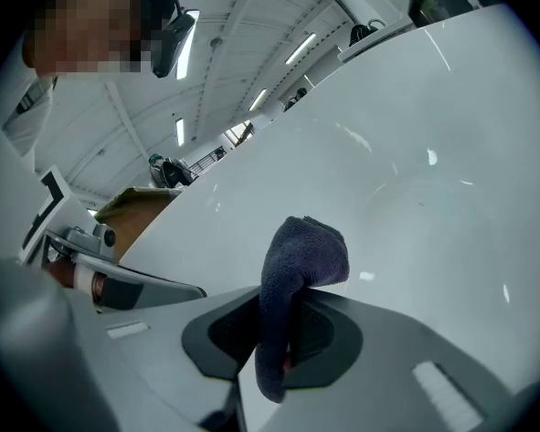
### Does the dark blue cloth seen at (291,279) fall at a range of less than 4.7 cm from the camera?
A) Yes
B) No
B

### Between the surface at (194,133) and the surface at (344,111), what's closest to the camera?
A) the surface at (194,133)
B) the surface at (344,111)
B

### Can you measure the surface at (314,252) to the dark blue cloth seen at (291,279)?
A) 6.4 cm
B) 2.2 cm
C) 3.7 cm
B

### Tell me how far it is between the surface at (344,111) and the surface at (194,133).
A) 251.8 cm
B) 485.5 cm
B

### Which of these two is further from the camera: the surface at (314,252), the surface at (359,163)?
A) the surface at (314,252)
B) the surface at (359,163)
B

